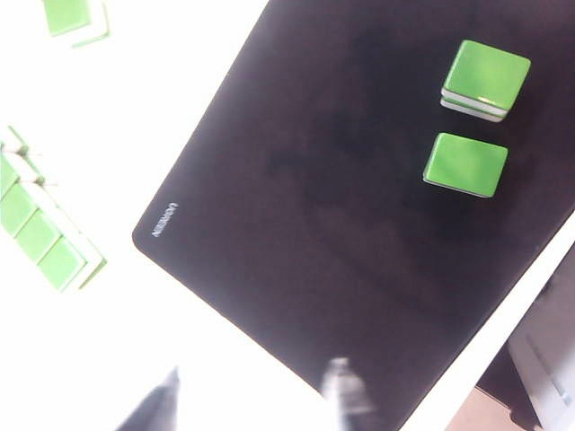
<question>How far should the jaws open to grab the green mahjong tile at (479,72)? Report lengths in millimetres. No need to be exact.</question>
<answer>~44 mm.</answer>
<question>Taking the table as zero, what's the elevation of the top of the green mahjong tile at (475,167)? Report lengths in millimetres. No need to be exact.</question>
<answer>~49 mm.</answer>
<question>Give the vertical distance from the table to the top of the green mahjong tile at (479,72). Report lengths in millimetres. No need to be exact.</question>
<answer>~46 mm.</answer>
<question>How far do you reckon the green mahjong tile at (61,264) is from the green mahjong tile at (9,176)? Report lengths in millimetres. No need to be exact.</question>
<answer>~92 mm.</answer>
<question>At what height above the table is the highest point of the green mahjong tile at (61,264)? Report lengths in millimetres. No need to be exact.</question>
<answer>~44 mm.</answer>
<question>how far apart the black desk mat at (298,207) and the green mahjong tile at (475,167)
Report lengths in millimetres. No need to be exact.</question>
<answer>~138 mm.</answer>
